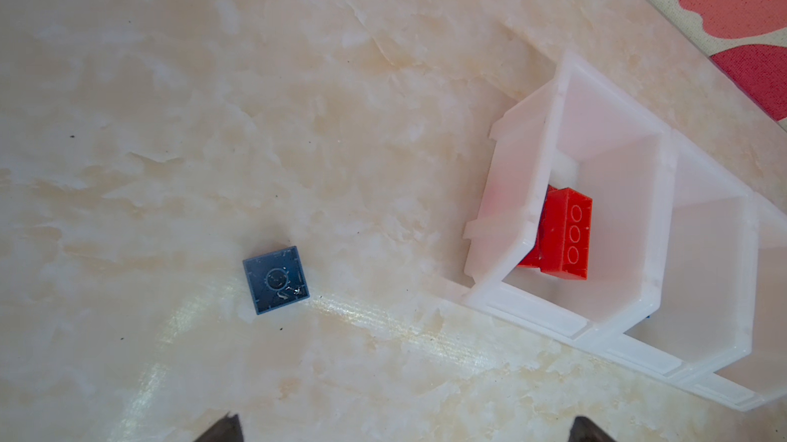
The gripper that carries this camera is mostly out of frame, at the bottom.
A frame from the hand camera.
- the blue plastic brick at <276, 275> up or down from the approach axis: down
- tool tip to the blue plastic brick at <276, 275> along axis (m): 0.118
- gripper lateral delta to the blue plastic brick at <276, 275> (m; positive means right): -0.077
